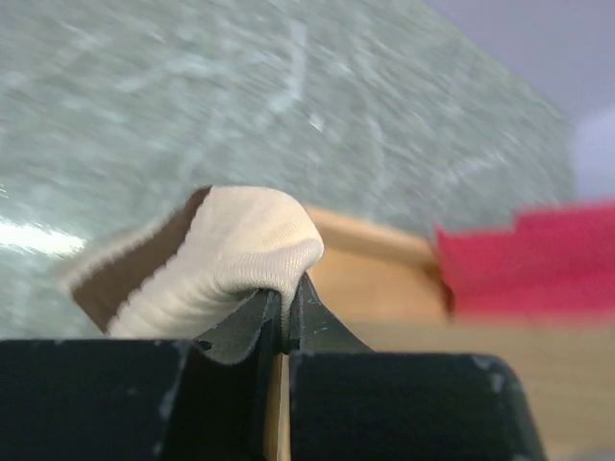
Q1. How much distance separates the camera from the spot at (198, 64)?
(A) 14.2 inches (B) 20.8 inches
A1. A

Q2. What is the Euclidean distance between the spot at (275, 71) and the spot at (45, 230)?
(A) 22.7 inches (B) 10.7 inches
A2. B

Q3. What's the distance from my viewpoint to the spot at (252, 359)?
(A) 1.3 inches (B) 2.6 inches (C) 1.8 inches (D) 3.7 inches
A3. B

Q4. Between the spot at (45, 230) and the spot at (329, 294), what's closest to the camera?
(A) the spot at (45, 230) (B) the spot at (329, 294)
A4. A

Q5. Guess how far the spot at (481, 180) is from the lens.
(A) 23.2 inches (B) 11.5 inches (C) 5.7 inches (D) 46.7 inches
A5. A

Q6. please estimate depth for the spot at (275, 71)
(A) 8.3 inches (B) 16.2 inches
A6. B

